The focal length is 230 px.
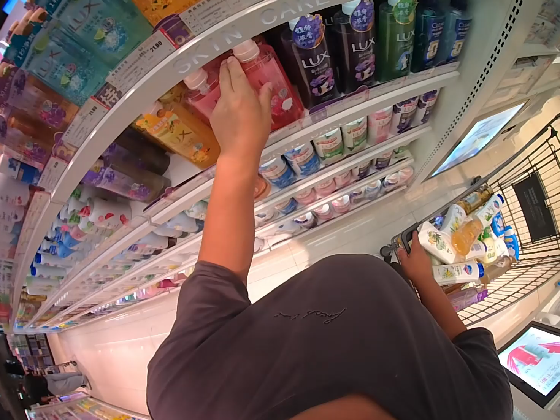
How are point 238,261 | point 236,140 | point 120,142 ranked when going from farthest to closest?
1. point 120,142
2. point 238,261
3. point 236,140

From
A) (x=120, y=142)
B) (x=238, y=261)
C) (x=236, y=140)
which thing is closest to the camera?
(x=236, y=140)

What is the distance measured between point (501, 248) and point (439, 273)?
1.510 feet

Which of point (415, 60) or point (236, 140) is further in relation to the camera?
point (415, 60)

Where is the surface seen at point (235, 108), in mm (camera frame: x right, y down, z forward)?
(-59, -131, 279)

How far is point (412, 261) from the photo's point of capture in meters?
0.51

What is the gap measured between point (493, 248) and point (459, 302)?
0.37 m

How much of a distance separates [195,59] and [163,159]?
401 millimetres

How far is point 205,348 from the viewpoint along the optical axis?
0.699ft

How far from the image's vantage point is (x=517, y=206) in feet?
1.95

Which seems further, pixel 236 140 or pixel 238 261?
pixel 238 261

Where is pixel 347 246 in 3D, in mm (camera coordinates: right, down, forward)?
(405, 225, 1363)

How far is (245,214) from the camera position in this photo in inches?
13.26

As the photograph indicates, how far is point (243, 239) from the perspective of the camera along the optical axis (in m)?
0.35

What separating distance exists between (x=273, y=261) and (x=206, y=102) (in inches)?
50.79

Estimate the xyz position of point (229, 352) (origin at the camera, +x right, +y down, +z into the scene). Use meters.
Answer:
(-0.056, 0.150, 0.210)

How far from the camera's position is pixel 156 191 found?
535 millimetres

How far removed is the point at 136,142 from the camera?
0.46 meters

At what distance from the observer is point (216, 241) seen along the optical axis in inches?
13.31

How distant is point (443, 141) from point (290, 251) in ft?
3.63

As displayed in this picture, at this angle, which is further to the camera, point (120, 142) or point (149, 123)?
point (120, 142)

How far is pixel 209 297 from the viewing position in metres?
0.28

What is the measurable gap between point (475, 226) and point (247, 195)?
0.86 metres
